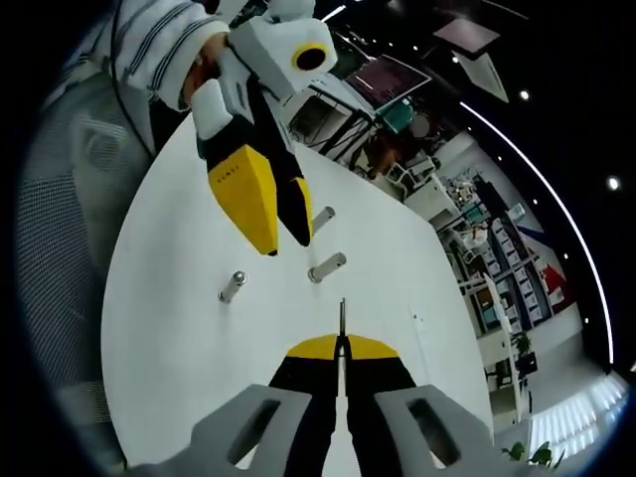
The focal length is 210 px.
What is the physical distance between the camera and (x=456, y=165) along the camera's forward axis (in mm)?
4986

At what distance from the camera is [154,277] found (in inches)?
6.66

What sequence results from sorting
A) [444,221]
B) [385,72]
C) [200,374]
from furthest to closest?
[444,221] > [385,72] > [200,374]

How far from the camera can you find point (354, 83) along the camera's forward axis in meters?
0.646

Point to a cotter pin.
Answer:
(343, 314)

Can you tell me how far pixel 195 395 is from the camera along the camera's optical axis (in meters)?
0.136

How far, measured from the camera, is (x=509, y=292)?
333.3 centimetres

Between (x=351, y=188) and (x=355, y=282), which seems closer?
(x=355, y=282)

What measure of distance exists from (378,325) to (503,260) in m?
5.050

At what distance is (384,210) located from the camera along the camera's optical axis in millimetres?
680

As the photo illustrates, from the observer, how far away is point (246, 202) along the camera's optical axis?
85 millimetres

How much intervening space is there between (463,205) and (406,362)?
13.737ft

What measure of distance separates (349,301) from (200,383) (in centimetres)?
26.7

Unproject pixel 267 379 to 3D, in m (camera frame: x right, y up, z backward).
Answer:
(-0.073, -0.156, -0.198)

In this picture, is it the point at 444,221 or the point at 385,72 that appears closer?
the point at 385,72

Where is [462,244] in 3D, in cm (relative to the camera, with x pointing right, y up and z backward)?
(247.3, -2.7, -342.5)

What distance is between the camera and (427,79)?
1.471 ft

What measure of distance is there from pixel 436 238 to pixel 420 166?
2.511 m
